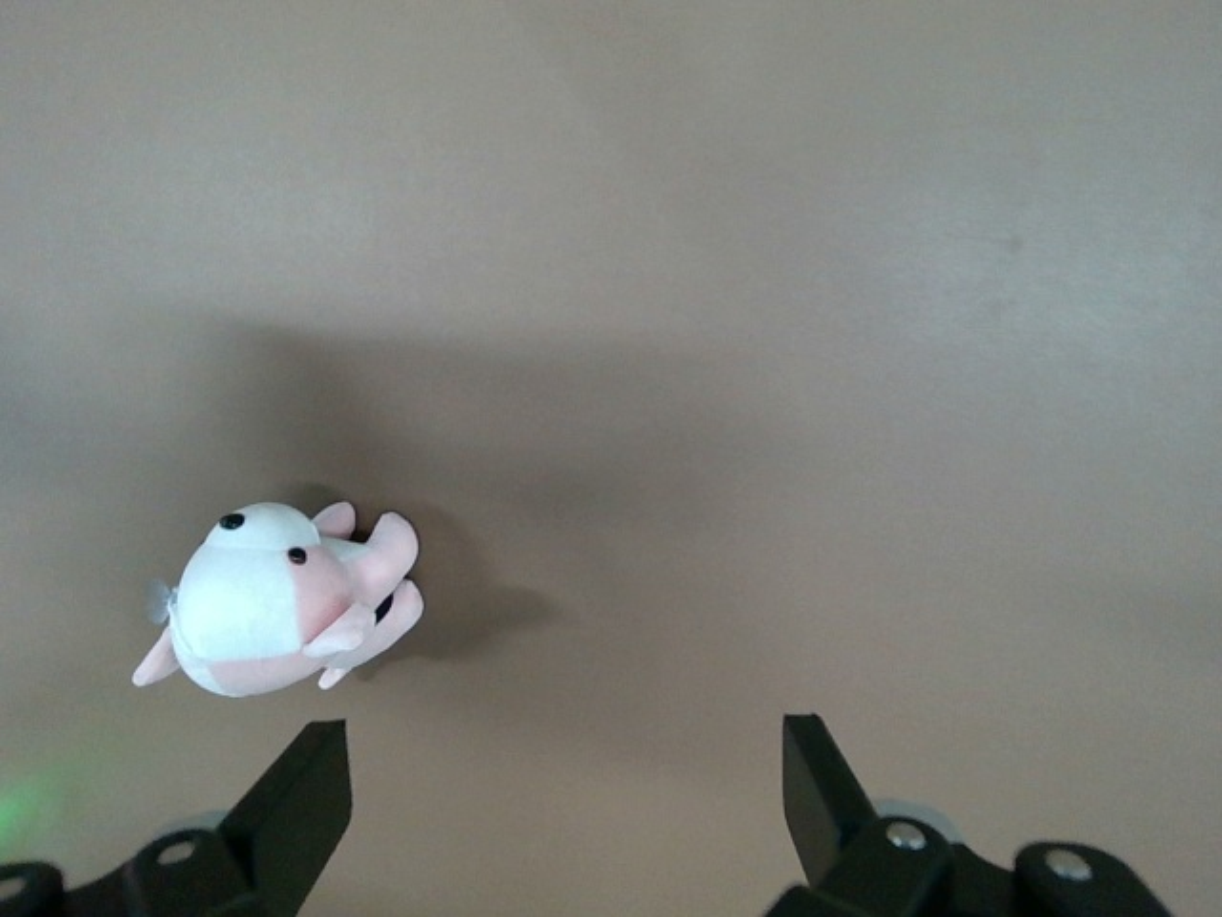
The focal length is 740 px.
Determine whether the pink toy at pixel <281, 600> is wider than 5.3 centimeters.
yep
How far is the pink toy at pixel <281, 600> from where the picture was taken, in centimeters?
~42.9 centimeters
